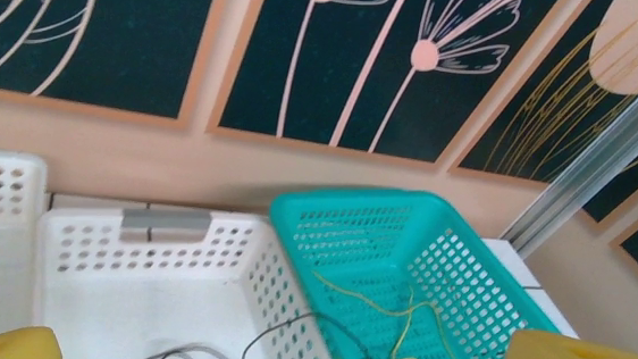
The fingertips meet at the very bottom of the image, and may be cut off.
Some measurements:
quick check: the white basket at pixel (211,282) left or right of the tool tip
left

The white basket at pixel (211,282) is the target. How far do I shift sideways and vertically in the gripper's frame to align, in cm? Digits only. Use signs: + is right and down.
-6.9, 21.8

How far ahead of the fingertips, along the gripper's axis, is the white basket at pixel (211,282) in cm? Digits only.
29.9

